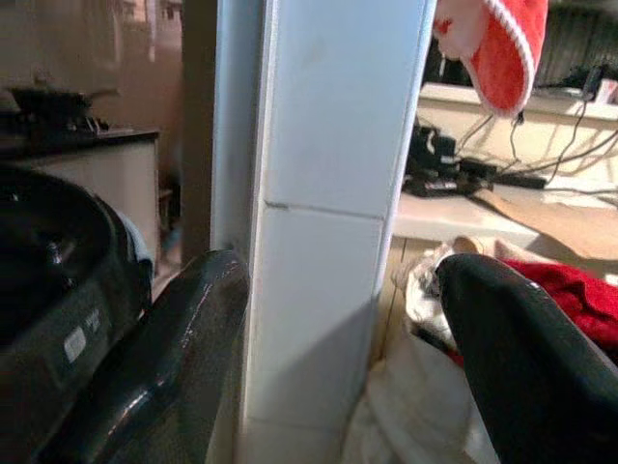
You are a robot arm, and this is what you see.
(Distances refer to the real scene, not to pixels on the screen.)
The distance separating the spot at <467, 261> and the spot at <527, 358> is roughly 3.2 centimeters.
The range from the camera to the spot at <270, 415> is 53.8 centimeters.
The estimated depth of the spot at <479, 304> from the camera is 8.2 centimeters.
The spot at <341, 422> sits 52.7 centimeters from the camera.
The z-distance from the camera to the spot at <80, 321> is 31.3 centimeters.
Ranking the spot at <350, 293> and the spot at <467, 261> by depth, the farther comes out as the spot at <350, 293>.
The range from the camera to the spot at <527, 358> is 6.5 centimeters.
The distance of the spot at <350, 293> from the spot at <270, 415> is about 21.9 centimeters.
